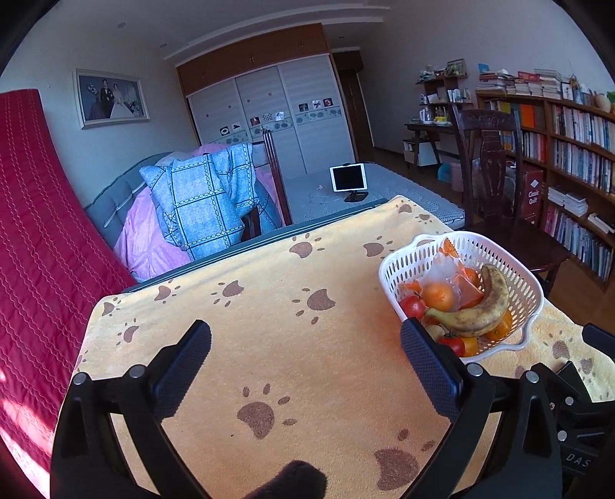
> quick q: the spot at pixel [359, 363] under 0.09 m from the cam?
no
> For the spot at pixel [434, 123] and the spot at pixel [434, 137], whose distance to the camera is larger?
the spot at pixel [434, 137]
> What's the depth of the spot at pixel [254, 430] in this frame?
0.19 m
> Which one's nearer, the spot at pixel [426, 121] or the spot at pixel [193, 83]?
the spot at pixel [426, 121]
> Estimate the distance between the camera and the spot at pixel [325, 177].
2.18 m
